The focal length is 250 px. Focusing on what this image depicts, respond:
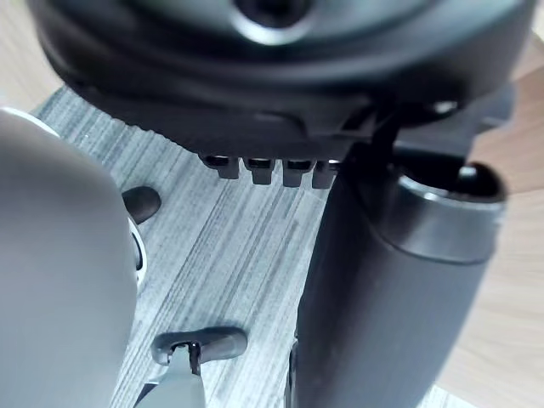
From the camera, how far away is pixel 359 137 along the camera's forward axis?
0.053 metres

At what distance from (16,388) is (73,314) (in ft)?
0.115

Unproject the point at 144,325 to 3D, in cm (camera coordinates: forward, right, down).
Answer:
(51.3, -28.3, 22.1)

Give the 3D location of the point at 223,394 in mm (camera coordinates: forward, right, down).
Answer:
(544, -127, 383)

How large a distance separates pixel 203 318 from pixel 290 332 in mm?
204

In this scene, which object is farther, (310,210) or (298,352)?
(310,210)

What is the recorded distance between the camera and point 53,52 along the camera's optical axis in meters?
0.044

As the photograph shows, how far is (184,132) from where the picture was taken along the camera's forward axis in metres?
0.063

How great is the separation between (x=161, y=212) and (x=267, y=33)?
0.565m

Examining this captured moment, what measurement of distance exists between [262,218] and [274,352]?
31.0cm

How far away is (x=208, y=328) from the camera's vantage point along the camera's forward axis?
0.549 meters

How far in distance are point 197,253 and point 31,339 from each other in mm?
452

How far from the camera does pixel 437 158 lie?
0.047 m

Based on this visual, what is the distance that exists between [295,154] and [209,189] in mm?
534

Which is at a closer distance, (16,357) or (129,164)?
(16,357)

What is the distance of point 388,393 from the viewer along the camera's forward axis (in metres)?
0.053

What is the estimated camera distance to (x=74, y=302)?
128 mm

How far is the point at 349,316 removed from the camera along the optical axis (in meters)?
0.050

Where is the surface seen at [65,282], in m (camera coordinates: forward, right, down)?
(0.124, -0.108, 0.032)

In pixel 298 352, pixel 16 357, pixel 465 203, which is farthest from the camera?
pixel 16 357

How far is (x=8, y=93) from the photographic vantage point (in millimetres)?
378

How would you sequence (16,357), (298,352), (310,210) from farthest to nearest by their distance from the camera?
(310,210)
(16,357)
(298,352)

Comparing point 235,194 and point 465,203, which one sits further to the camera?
point 235,194
